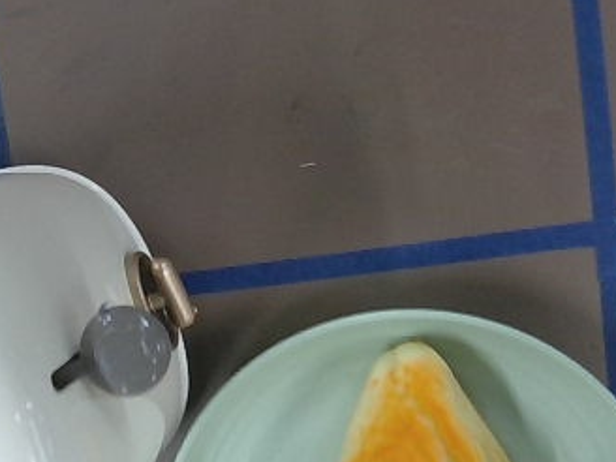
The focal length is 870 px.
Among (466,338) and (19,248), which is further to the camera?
(466,338)

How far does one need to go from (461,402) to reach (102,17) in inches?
8.06

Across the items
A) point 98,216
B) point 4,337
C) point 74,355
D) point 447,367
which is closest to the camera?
point 4,337

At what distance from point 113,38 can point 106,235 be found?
9.3cm

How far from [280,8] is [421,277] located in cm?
12.0

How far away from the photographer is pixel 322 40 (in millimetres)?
346

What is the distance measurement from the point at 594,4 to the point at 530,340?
129 millimetres

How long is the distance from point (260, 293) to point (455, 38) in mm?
126

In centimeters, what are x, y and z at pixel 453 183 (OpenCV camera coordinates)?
(5.7, -1.9, 35.0)

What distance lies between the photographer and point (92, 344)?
0.722ft

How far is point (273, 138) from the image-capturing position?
35.0 centimetres

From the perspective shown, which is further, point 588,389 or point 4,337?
point 588,389

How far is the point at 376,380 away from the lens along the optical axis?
1.093ft

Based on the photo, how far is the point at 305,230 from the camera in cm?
35.4

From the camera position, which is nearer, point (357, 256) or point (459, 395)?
point (459, 395)

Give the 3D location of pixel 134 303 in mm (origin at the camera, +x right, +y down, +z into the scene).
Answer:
(-60, 25, 296)

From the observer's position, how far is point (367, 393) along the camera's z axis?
334 mm

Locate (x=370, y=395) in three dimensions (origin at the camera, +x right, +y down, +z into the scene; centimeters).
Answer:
(2.3, 6.2, 33.1)

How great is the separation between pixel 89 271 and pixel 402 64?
15.4cm

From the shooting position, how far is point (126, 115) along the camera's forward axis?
13.81 inches

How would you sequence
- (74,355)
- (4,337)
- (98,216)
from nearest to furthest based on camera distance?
(4,337)
(74,355)
(98,216)

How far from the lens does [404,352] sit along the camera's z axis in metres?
0.336

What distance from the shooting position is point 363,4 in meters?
0.344
